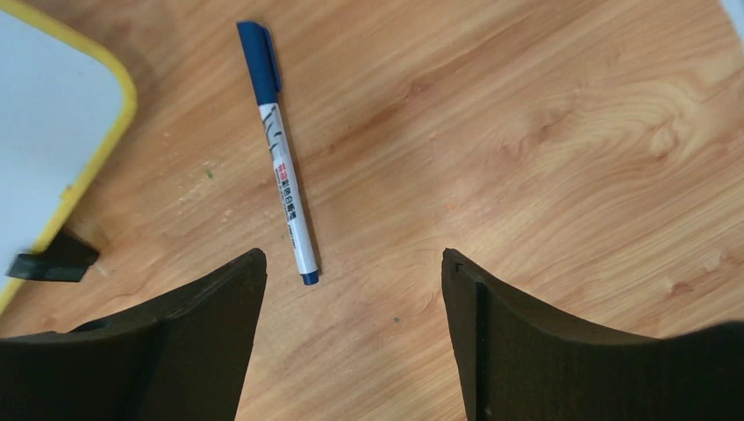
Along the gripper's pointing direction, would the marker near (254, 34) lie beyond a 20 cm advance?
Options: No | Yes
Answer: No
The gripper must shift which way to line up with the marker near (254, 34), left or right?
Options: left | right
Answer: left
